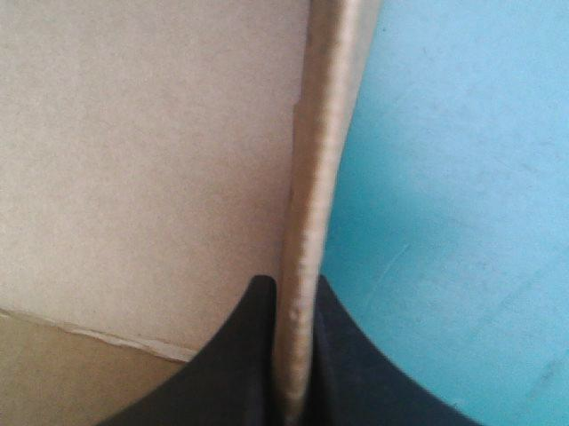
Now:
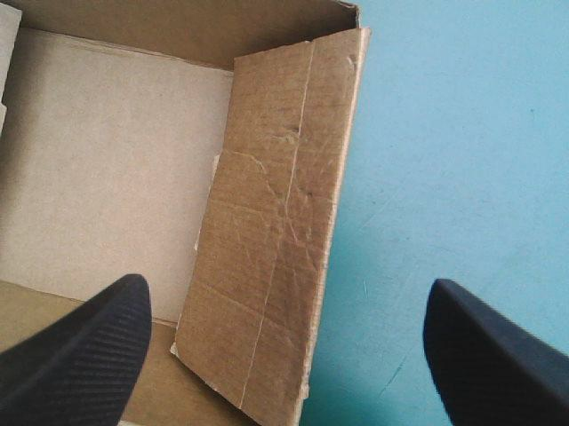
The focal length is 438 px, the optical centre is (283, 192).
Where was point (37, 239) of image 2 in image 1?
out of view
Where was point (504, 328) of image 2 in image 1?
on the gripper
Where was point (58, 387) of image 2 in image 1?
on the gripper
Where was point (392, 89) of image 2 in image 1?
out of view
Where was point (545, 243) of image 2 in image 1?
out of view
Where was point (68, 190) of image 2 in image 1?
out of view
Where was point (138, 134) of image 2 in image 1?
out of view
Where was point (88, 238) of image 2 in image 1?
out of view
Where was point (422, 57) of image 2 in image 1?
out of view
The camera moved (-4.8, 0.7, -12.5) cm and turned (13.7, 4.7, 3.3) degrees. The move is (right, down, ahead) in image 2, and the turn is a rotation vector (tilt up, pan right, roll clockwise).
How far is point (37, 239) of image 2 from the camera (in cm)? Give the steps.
Match in image 1: out of view, so can't triangulate
Estimated depth: about 29.4 cm
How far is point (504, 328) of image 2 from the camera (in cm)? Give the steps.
Match in image 1: it moves with the camera, so can't triangulate
Estimated depth: about 9.2 cm
